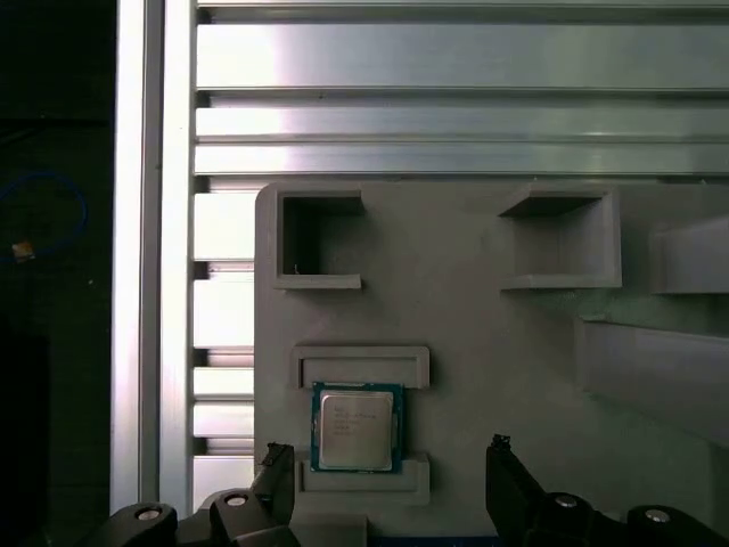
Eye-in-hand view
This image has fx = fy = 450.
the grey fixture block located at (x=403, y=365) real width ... 1.5 cm
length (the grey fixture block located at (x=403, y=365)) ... 5.6 cm
